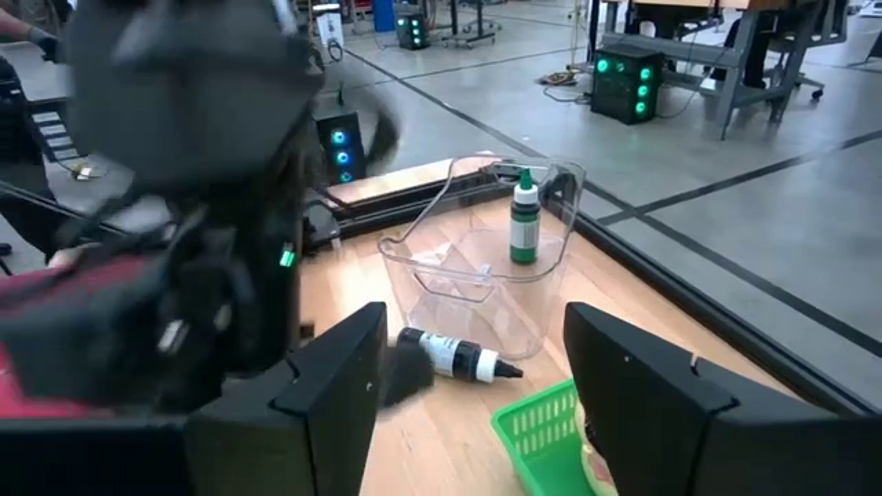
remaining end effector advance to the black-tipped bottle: 9.7 inches
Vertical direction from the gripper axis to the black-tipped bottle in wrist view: down
